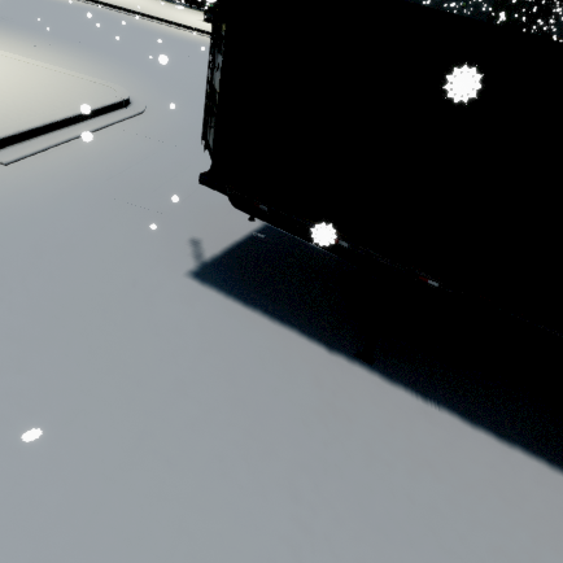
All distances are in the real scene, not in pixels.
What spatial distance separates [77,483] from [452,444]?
352 cm

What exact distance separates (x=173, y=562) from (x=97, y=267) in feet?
12.0

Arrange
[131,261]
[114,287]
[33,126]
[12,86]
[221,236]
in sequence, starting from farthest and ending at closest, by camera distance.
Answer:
[12,86], [33,126], [221,236], [131,261], [114,287]

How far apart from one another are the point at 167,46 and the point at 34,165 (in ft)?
48.4

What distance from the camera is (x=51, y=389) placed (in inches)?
156

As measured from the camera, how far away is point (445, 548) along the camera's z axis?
3466mm

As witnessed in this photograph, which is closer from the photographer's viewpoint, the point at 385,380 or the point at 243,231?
the point at 385,380

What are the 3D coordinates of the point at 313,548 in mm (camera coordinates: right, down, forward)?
(256, 2084, 3297)

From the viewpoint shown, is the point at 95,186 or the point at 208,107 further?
the point at 95,186

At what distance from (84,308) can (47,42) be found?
14.6m

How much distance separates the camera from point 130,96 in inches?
453

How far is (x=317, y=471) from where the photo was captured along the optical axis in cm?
380

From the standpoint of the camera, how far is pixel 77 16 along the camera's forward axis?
20427mm

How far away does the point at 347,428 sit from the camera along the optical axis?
4.24m

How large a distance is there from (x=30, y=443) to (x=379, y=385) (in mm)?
3422

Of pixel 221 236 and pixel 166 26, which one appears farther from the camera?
pixel 166 26

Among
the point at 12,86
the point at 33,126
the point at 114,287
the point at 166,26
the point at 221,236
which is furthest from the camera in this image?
the point at 166,26

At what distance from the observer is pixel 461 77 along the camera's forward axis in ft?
7.04

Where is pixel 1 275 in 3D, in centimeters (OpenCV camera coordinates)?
(-329, -8, 505)

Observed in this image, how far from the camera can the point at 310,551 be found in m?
3.27

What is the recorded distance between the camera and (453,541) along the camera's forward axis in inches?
139

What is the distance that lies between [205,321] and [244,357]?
0.72 m

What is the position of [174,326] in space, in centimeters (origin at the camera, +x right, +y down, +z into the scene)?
(-124, 52, 492)
